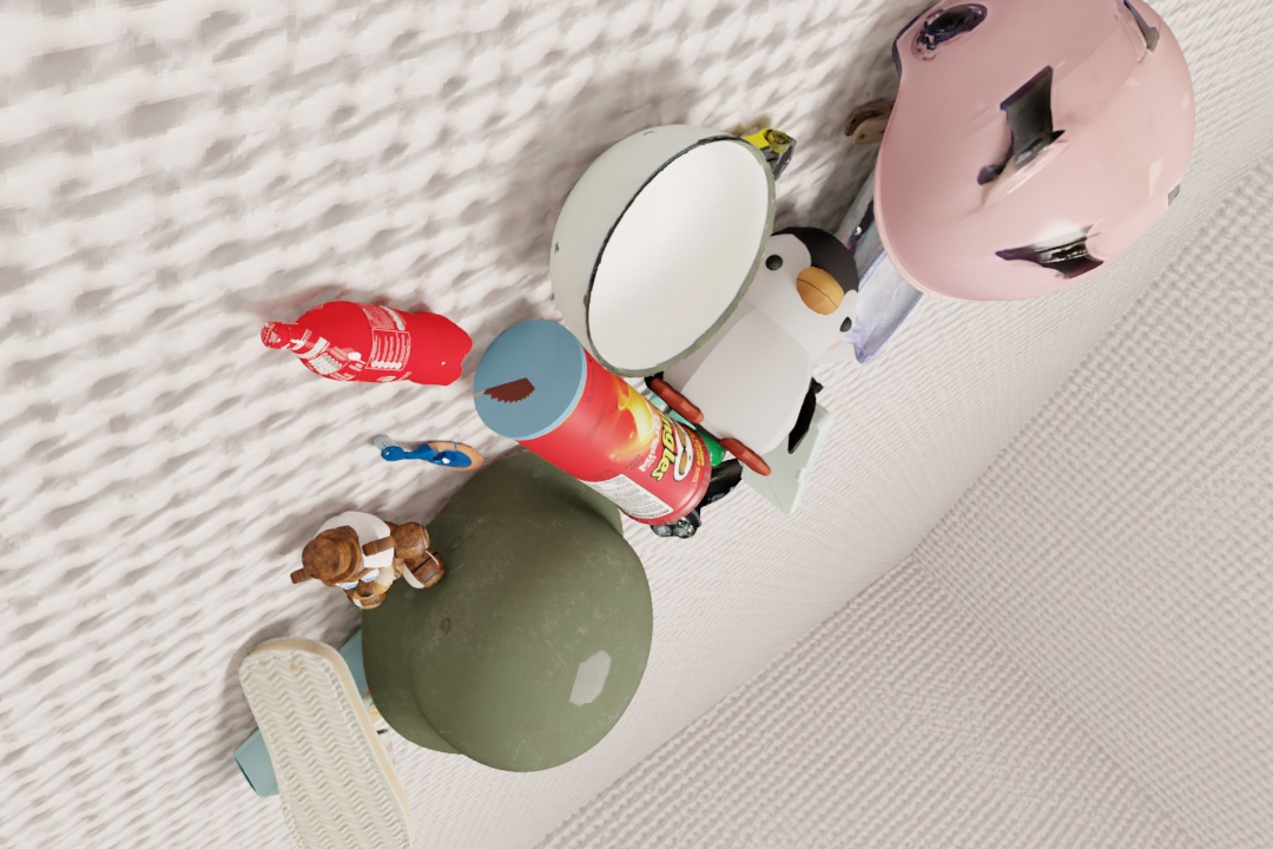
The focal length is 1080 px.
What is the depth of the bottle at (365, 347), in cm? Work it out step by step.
Edge pixels: (261, 330), (468, 354)
Actual size across the view ≈ 11.1 cm
Size in pixels = √((468 - 261)² + (354 - 330)²) = 208 px
Depth = focal length · actual size / size in pixels = 1080 · 11.1 / 208 = 57.6 cm
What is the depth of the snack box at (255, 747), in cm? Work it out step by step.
Edge pixels: (246, 781), (364, 666)
Actual size across the view ≈ 14.4 cm
Size in pixels = √((364 - 246)² + (781 - 666)²) = 165 px
Depth = focal length · actual size / size in pixels = 1080 · 14.4 / 165 = 94.3 cm
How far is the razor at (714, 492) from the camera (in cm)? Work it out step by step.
Edge pixels: (661, 537), (738, 460)
Actual size across the view ≈ 12.1 cm
Size in pixels = √((738 - 661)² + (537 - 460)²) = 109 px
Depth = focal length · actual size / size in pixels = 1080 · 12.1 / 109 = 119.9 cm
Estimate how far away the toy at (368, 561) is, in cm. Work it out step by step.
Edge pixels: (292, 572), (444, 571)
Actual size across the view ≈ 10.5 cm
Size in pixels = √((444 - 292)² + (572 - 571)²) = 152 px
Depth = focal length · actual size / size in pixels = 1080 · 10.5 / 152 = 74.6 cm
